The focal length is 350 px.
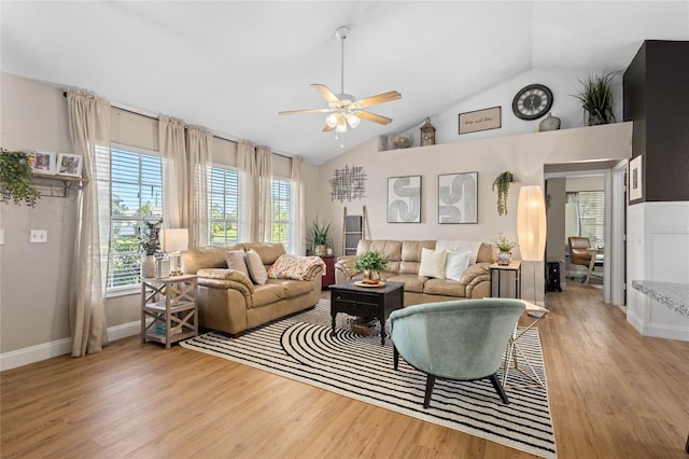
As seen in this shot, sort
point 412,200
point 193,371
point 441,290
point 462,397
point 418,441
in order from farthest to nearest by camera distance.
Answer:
point 412,200
point 441,290
point 193,371
point 462,397
point 418,441

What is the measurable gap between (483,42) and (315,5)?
2491mm

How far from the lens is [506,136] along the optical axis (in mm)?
5637

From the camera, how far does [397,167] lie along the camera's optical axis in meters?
6.49

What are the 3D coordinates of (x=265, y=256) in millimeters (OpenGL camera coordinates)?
(-1191, -413, -5211)

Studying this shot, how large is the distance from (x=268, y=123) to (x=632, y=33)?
4.75 meters

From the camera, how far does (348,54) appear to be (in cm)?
408

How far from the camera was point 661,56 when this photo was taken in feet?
13.2

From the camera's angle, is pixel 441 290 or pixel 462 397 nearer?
pixel 462 397

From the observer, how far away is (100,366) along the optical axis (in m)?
3.13

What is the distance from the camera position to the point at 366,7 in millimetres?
3379

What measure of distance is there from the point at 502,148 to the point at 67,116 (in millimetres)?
5758

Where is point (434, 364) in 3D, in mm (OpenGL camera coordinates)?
(615, -924, -2367)

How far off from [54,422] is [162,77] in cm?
321

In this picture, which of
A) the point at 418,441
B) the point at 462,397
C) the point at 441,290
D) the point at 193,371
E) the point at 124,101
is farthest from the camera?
the point at 441,290

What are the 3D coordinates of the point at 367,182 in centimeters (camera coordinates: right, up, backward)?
(45, 92, -680)

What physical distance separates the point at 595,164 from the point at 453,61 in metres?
2.81

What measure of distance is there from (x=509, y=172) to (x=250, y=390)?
4884 millimetres

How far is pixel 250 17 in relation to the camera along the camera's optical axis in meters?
3.17

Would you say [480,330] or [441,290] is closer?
[480,330]

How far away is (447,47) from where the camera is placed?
4438 mm

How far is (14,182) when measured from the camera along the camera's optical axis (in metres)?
2.95

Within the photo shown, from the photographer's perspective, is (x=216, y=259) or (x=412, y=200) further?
(x=412, y=200)
